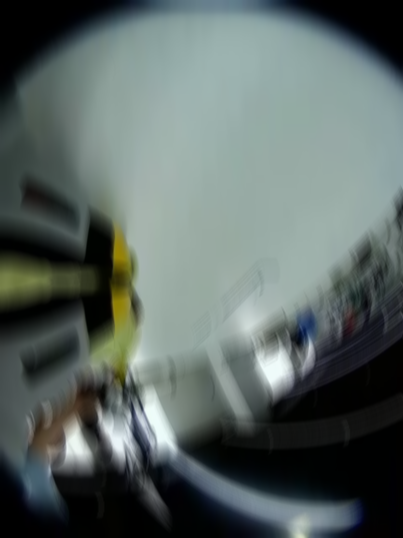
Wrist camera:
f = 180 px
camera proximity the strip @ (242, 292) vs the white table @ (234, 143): the white table
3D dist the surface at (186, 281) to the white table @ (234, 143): 6 in
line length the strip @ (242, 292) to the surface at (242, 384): 172 in
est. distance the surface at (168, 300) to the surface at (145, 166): 7 in
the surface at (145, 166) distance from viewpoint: 3 in
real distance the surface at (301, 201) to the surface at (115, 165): 7 in
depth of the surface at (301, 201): 6 in
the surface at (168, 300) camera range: 9 in
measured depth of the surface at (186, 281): 8 in
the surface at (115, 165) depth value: 3 in
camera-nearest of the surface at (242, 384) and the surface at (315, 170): the surface at (315, 170)
